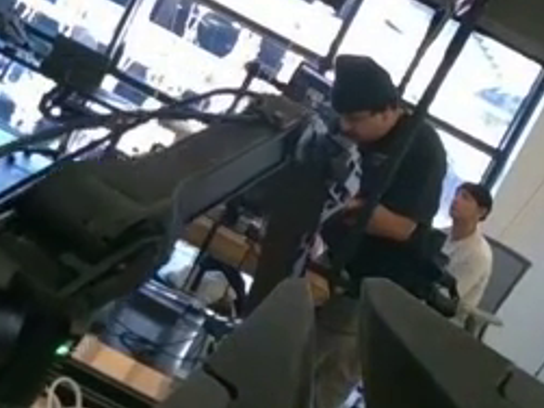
Operator: What's the length of the vector from the spot at 343,18 to the spot at 501,393? I need it in millimeters. Reply in plain English.
Robot: Roughly 4833mm.
Operator: Which is more close to camera, the spot at 343,18 or the spot at 454,341? Reply in plain English.
Robot: Looks like the spot at 454,341.
Operator: How far is the spot at 501,393 from me, looking through this camera? I need it in millimeters. Reply in plain English.
Robot: Looks like 69mm.
Operator: Which one is more in the foreground, the spot at 96,350 or the spot at 187,74? Reply in plain English.
Robot: The spot at 96,350 is nearer the lens.
